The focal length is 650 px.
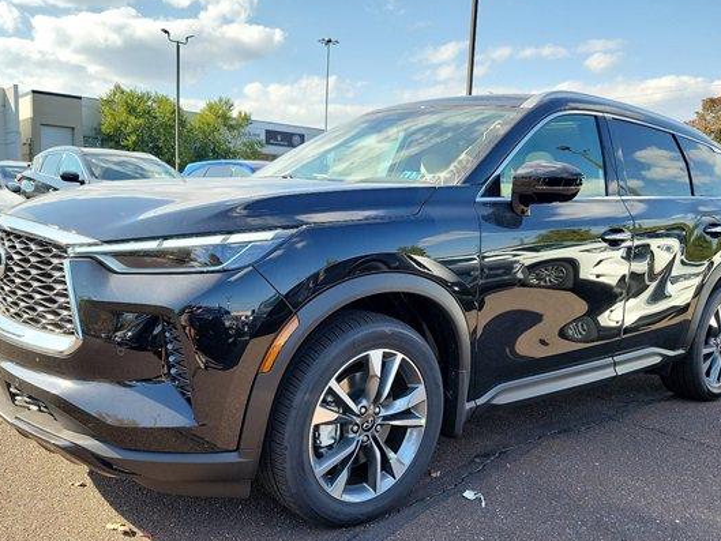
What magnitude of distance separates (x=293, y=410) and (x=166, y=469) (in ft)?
1.54

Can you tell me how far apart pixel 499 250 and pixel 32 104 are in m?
47.7

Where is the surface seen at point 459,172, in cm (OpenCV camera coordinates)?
(46, -45, 298)

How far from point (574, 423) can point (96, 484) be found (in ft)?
8.85

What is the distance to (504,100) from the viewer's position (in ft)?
11.4

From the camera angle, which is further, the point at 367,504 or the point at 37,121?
the point at 37,121

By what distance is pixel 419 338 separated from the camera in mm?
2660

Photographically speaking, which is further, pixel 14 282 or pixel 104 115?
pixel 104 115

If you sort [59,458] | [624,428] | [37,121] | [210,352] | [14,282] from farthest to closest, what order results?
[37,121] → [624,428] → [59,458] → [14,282] → [210,352]

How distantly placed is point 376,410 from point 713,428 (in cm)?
256

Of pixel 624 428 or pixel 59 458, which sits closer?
pixel 59 458

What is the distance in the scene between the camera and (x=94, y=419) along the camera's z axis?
7.08 ft

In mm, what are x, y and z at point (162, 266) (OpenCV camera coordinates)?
(-662, -13, 2181)

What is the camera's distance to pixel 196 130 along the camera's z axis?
50.5 metres

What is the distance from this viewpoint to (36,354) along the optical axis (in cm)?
233

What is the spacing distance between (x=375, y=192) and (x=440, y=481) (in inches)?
55.1

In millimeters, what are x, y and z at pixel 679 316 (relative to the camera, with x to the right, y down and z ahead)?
(1994, 290, 4050)

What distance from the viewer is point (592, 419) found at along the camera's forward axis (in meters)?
4.03

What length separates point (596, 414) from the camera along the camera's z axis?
4115 mm

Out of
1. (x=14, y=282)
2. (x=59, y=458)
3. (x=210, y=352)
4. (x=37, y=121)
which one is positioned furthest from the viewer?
(x=37, y=121)

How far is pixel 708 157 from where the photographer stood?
458cm

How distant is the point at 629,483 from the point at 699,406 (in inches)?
64.9

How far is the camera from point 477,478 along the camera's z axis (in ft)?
10.1
